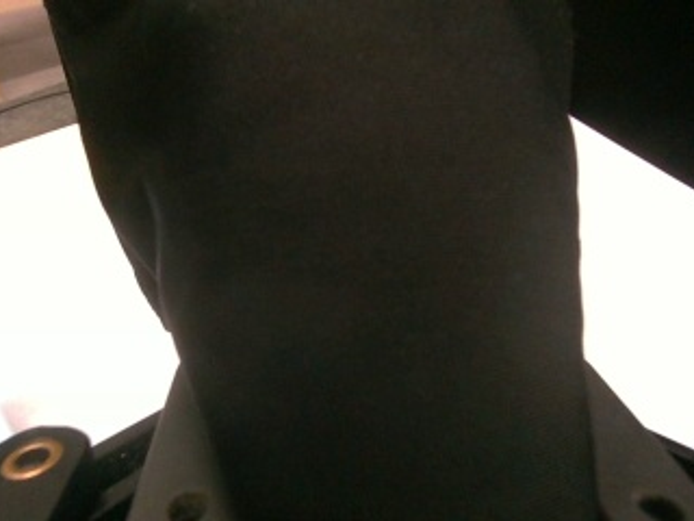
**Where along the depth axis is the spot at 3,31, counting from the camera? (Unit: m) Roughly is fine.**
1.42 m, roughly.

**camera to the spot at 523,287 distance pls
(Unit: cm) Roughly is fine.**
6 cm.

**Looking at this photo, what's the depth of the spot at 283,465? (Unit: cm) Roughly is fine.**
Looks like 6 cm.

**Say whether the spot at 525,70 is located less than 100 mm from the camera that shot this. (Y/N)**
Y

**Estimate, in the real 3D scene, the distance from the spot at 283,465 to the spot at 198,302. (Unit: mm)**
It comes to 24 mm.

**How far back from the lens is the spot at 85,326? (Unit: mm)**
Approximately 284 mm.

